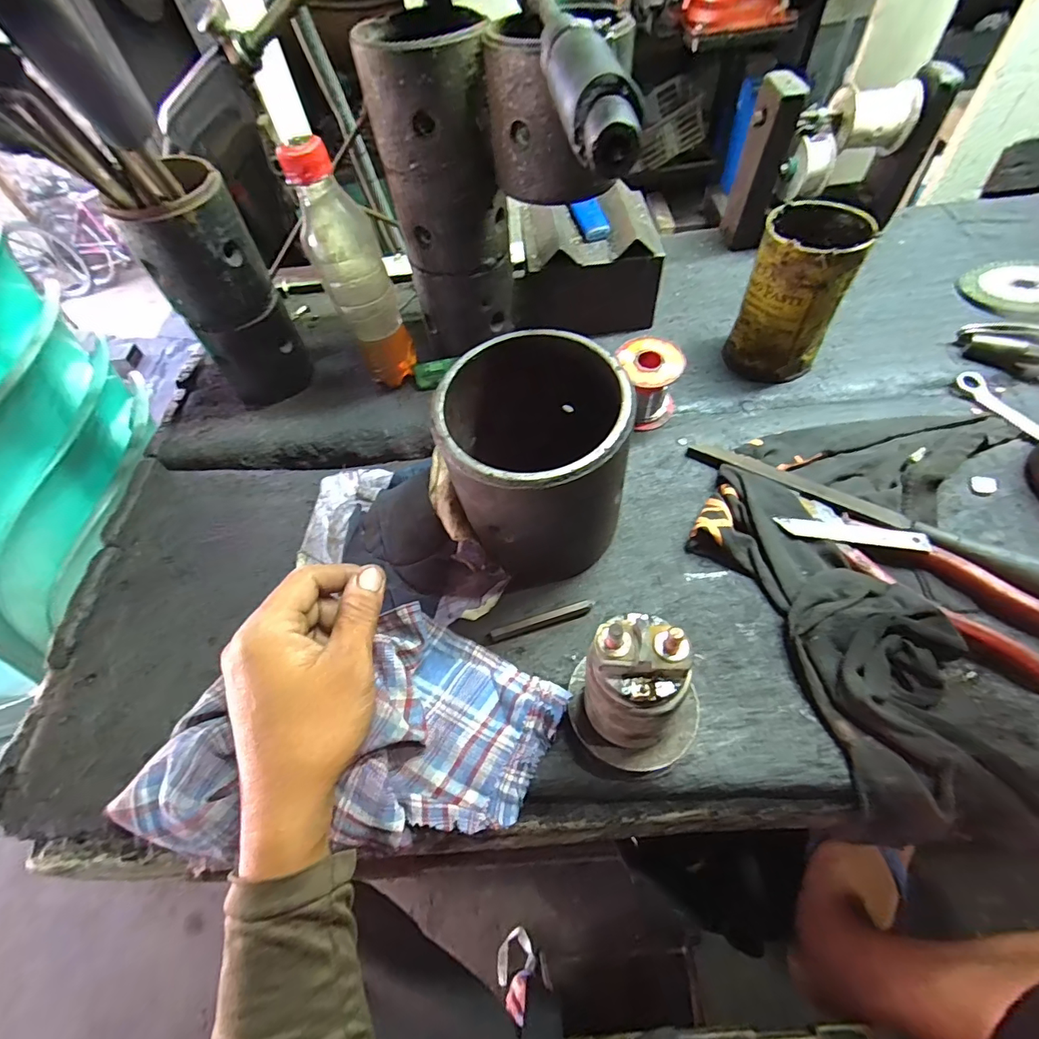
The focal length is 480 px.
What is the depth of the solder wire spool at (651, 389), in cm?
39.2
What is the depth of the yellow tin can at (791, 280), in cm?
39.2
